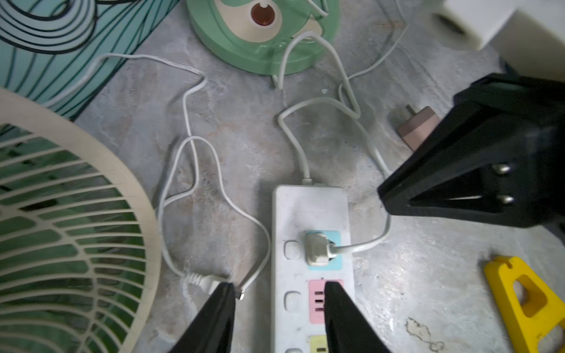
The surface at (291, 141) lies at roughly 25 cm from the camera.
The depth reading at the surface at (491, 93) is 12 cm.
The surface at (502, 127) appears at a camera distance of 11 cm.
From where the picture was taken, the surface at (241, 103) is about 25 cm away.
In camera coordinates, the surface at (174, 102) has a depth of 25 cm.
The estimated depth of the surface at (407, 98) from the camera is 28 cm.
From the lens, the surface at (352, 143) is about 25 cm away.
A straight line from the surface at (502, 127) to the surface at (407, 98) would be 20 cm long.
